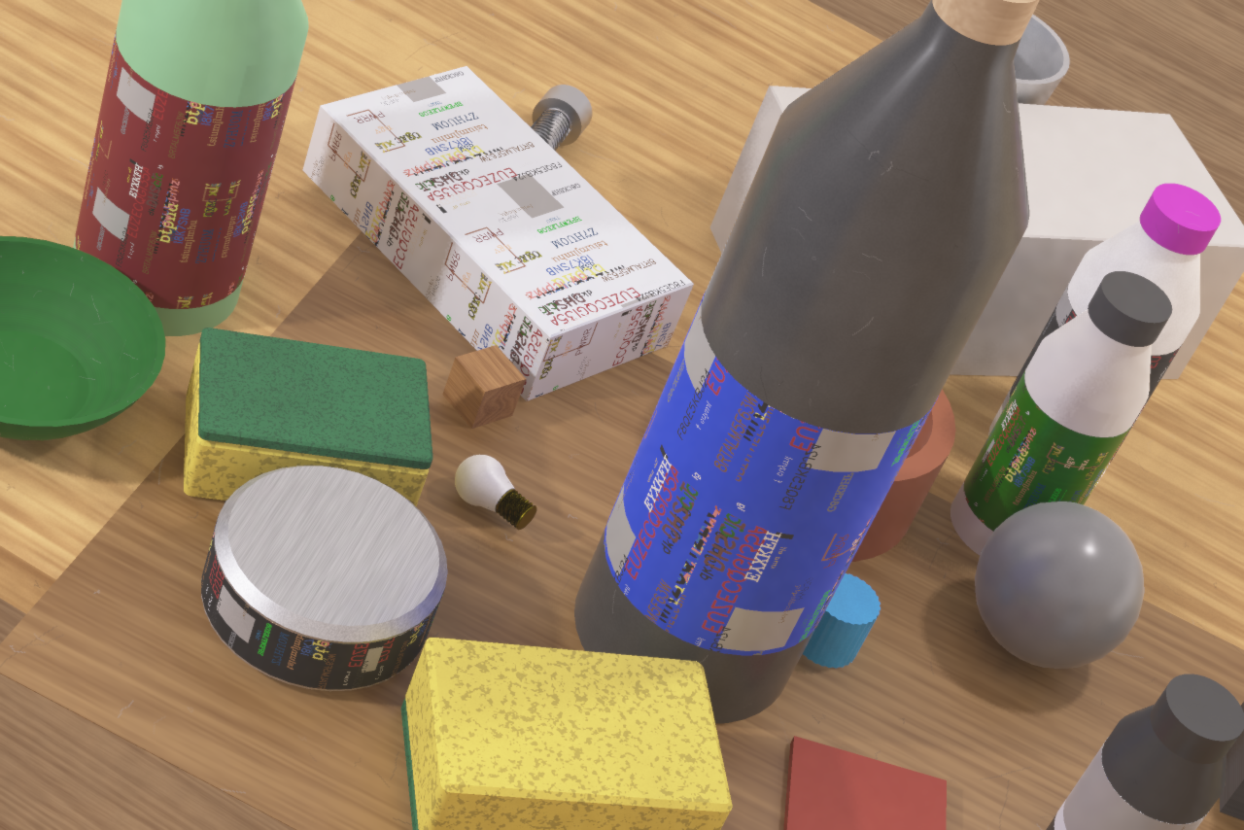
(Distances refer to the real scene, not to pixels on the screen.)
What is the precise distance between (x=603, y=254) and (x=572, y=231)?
0.67 inches

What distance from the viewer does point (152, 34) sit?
901mm

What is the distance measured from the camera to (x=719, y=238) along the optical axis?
1141 millimetres

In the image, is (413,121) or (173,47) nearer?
(173,47)

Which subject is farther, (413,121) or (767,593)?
(413,121)

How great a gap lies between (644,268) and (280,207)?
0.16 m

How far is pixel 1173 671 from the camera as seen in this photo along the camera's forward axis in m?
1.03

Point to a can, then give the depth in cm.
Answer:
(323, 577), 87.4 cm

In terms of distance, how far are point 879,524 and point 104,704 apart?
325mm

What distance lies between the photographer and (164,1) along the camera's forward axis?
2.949 ft

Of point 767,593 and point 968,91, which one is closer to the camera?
point 968,91

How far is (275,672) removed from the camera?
87.3cm

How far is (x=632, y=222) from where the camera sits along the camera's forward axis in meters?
1.14

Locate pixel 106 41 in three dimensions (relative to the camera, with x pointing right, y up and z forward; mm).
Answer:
(-232, 168, 1117)

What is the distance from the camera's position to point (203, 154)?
0.93 m

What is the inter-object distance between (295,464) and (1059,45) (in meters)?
0.46

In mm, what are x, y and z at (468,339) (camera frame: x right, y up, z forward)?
(-64, 32, 1041)

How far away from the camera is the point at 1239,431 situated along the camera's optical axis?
3.809ft
